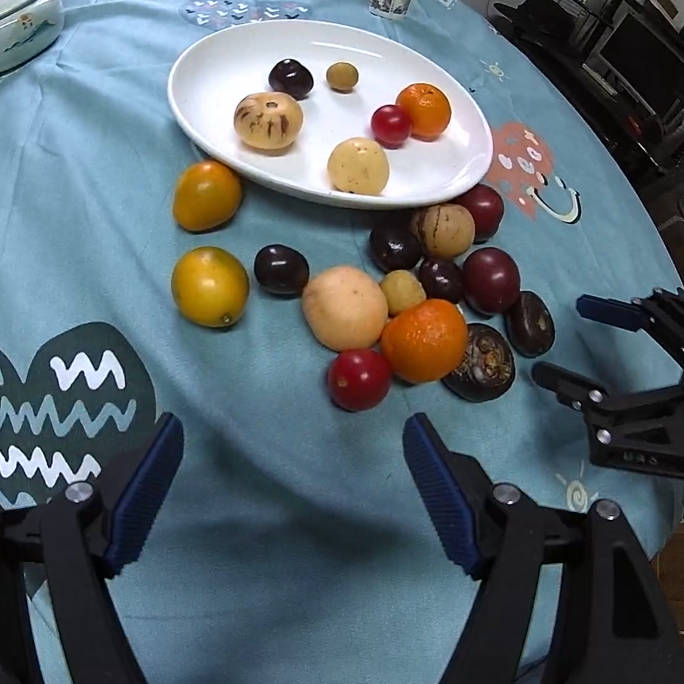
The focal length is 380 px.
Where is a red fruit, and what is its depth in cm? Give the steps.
Pixel: (358, 379)
Endpoints: (327, 380), (391, 380)
Size in the image = 391 - 327 = 64 px
Real size ~ 3.0 cm
Depth = focal length * real size / size in the image = 380 * 3.0 / 64 = 17.8 cm
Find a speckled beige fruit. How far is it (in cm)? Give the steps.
Pixel: (345, 306)
Endpoints: (303, 313), (387, 303)
Size in the image = sqrt((387 - 303)**2 + (313 - 303)**2) = 85 px
Real size ~ 4.2 cm
Depth = focal length * real size / size in the image = 380 * 4.2 / 85 = 18.8 cm
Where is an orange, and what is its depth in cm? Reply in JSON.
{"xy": [423, 342], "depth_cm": 16.8}
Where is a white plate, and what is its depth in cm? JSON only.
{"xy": [224, 66], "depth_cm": 27.0}
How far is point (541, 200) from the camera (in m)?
0.280
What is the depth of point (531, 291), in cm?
21.4
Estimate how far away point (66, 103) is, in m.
0.250
